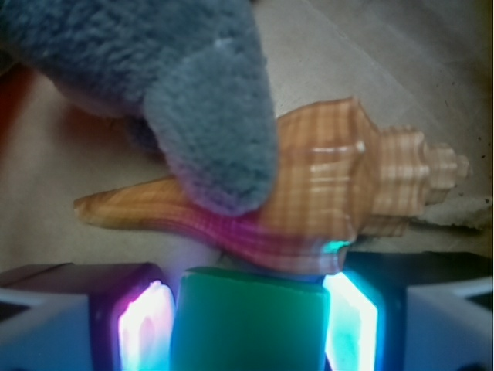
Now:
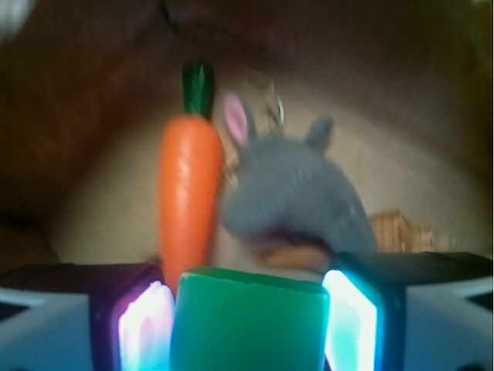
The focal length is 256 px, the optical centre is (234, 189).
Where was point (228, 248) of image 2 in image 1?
[24, 149]
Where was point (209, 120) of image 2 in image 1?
out of view
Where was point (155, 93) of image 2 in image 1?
out of view
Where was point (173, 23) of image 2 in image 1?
out of view
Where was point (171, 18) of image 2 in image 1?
out of view
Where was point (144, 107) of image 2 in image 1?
out of view
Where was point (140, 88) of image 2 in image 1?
out of view
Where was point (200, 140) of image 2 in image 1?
out of view
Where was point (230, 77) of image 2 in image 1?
out of view
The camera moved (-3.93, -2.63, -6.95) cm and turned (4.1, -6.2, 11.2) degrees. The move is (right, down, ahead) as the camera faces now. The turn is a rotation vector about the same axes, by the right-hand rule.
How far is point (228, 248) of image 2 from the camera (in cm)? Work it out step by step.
Same point in image 1: (24, 149)
Lens distortion: too large to triangulate
Depth by eye ~ 13.0 cm
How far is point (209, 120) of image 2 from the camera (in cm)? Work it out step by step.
Same point in image 1: out of view, so can't triangulate
Depth by eye ~ 13.8 cm
